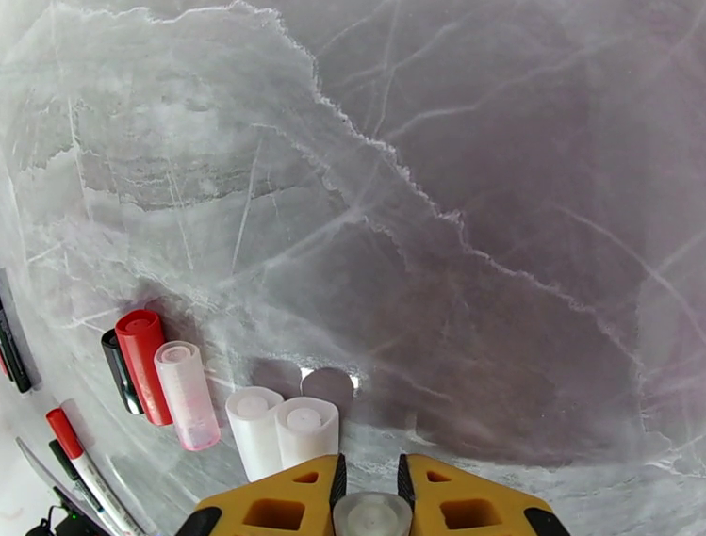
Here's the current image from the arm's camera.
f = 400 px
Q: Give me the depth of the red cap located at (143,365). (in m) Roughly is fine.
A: 0.11
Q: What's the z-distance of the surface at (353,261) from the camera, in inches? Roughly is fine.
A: 3
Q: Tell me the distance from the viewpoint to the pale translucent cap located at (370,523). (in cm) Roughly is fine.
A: 7
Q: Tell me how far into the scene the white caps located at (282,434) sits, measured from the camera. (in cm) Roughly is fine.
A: 9
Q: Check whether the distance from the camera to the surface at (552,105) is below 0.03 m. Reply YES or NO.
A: NO
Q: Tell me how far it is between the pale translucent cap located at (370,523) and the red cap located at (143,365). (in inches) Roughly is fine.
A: 3
